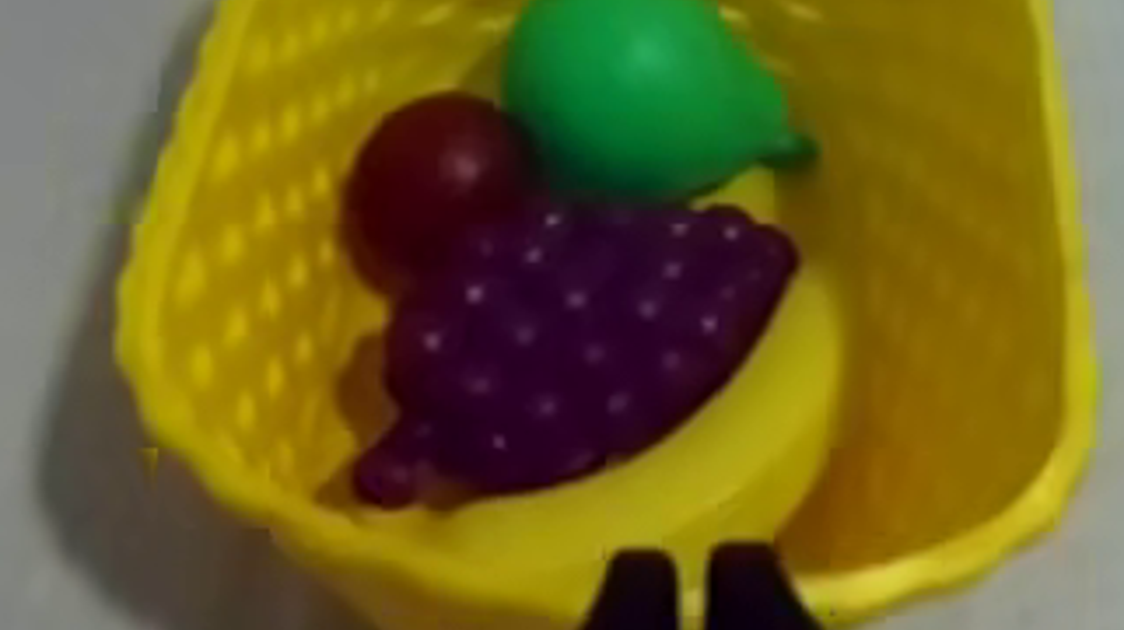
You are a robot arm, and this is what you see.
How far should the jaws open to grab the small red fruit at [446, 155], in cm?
5.0 cm
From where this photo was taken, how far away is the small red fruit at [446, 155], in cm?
33.9 cm
